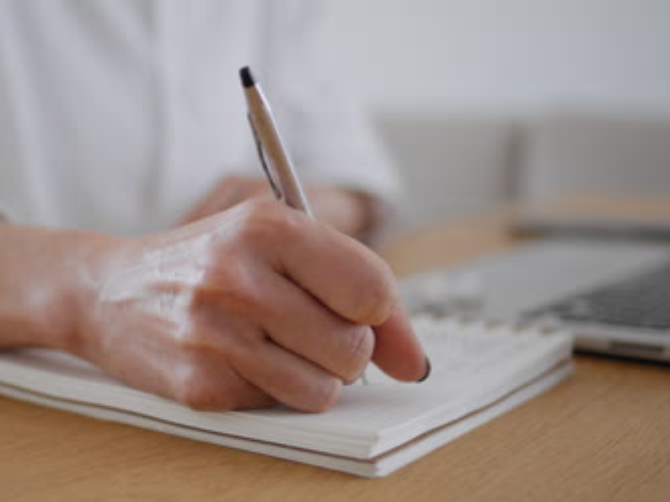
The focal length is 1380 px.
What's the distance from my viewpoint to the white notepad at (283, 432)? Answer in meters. Approx. 0.438 m
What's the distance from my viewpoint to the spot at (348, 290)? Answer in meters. Approx. 0.440 m
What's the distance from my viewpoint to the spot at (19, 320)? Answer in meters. Approx. 0.515 m
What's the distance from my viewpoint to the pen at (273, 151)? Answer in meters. Approx. 0.460 m
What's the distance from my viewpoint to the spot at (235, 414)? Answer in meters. Approx. 0.449 m
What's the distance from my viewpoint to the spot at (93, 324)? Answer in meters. Approx. 0.489 m
